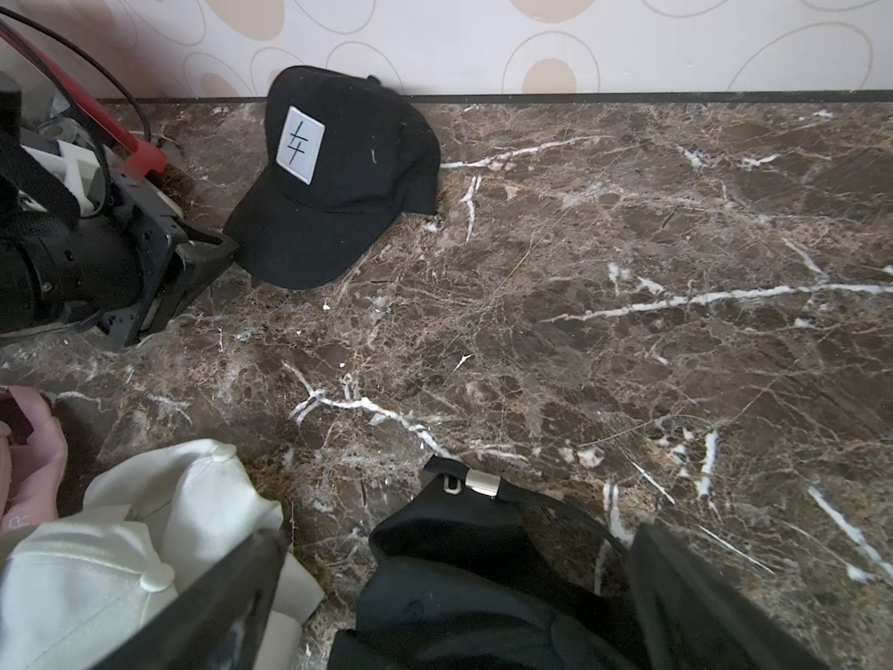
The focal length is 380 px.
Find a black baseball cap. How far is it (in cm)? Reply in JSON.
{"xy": [354, 152], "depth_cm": 32.5}
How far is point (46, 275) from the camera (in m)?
0.202
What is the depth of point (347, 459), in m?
0.280
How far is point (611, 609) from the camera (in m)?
0.217
